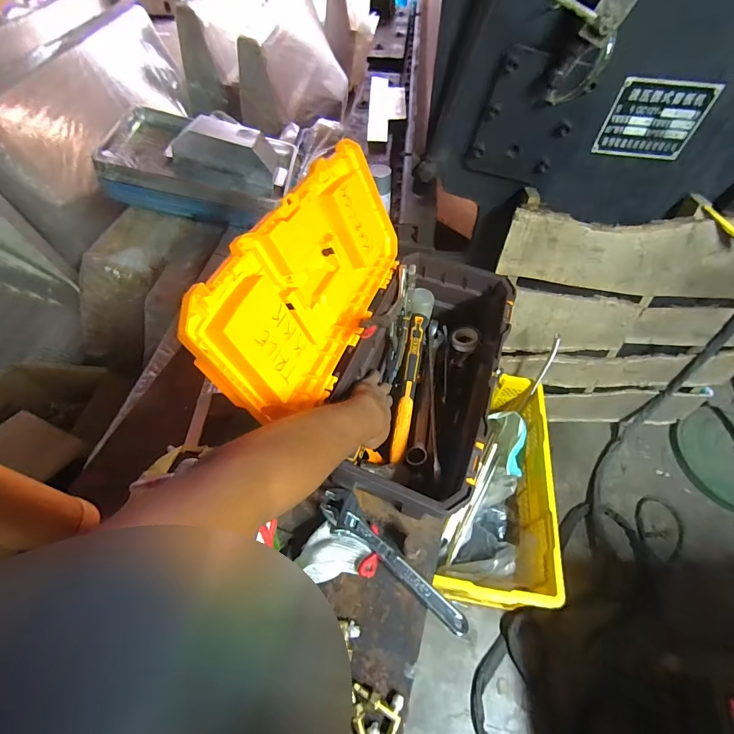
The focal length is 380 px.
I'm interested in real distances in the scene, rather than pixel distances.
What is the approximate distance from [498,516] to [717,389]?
48.85 inches

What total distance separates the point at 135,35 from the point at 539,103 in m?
2.252

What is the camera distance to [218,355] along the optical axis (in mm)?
410

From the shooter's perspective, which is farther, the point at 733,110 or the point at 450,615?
the point at 733,110

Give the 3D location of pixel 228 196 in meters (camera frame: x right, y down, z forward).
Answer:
(-0.484, -0.601, 1.311)

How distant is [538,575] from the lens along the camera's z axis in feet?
3.322

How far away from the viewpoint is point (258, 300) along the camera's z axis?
42.3 centimetres

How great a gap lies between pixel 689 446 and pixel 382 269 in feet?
5.016

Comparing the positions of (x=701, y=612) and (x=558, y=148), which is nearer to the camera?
(x=558, y=148)

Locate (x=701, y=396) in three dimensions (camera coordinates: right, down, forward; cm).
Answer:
(128.8, 11.0, 142.8)

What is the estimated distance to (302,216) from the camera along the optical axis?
48.9 centimetres

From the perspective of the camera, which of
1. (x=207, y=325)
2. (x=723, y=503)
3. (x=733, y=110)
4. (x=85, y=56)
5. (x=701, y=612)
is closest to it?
(x=207, y=325)

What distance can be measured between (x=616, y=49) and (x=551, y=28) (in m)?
0.130

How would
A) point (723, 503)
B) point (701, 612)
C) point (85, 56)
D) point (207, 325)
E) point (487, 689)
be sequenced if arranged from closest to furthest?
point (207, 325), point (487, 689), point (701, 612), point (723, 503), point (85, 56)

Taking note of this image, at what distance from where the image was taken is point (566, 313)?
1.109 m

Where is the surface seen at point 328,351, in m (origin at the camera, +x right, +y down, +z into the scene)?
(-0.056, -0.025, 0.555)

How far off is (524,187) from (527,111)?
0.174 meters

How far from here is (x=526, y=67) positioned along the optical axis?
28.28 inches

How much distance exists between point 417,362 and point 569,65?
63.8 centimetres

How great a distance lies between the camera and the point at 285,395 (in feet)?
1.491

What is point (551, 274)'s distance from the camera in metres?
1.030

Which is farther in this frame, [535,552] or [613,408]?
[613,408]

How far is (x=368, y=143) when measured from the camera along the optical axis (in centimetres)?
132.7
